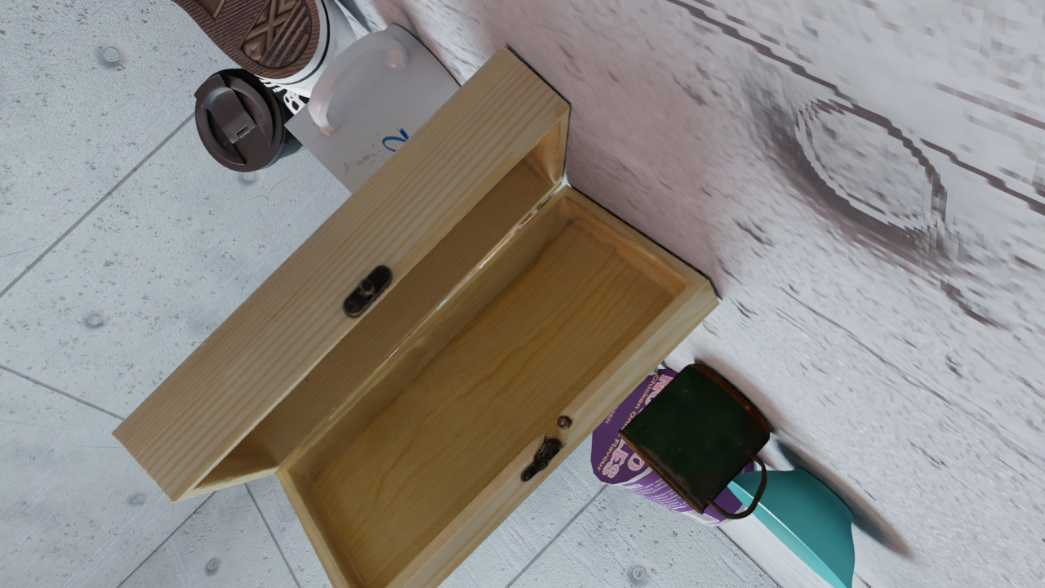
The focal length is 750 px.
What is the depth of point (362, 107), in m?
0.447
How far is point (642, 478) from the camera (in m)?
0.657
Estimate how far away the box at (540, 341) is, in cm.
70.0
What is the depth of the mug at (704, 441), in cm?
55.8
